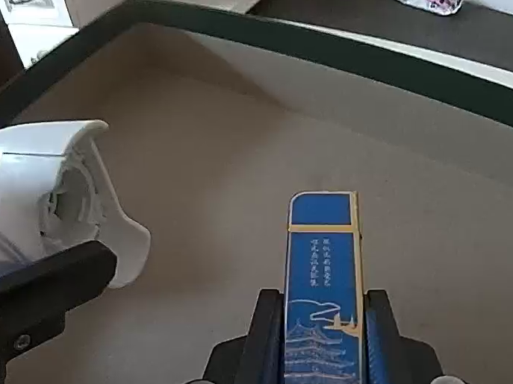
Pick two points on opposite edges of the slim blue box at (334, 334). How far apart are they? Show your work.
Actual size ≈ 1.8 cm
Endpoints: (284, 334), (363, 334)
Apparent size = 363 − 284 = 79 px
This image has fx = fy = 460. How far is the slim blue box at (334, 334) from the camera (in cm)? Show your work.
Depth = focal length × actual size / apparent size = 460 × 1.8 / 79 = 10.5 cm
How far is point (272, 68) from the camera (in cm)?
24.3
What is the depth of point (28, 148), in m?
0.106
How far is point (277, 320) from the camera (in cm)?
10.5
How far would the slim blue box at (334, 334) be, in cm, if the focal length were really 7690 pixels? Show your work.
Depth = focal length × actual size / apparent size = 7690 × 1.8 / 79 = 175.2 cm
